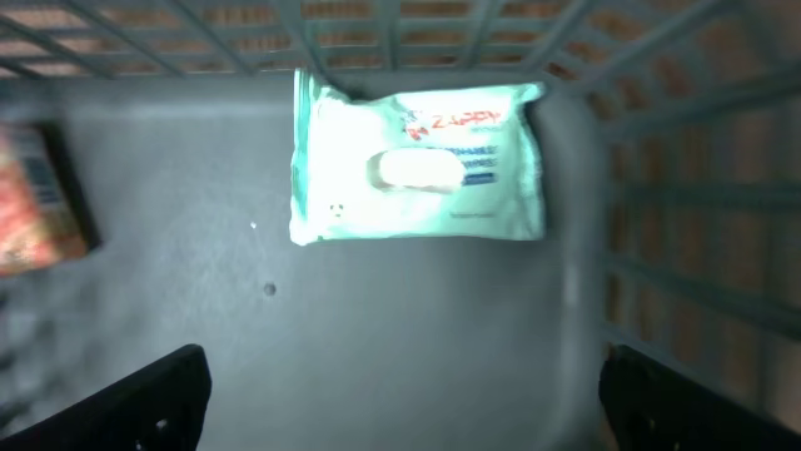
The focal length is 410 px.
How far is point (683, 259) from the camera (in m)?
0.157
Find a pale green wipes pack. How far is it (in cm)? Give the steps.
Location: (419, 163)
Opposite edges: (293, 157), (538, 157)
Apparent span = 538 - 293 = 245 px
Physical span ≈ 12.2 cm
Depth = focal length · physical span / apparent span = 410 · 12.2 / 245 = 20.4 cm
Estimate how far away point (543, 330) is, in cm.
22.6
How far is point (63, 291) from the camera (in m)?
0.230
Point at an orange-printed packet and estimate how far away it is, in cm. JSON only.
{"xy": [38, 201], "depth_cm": 20.3}
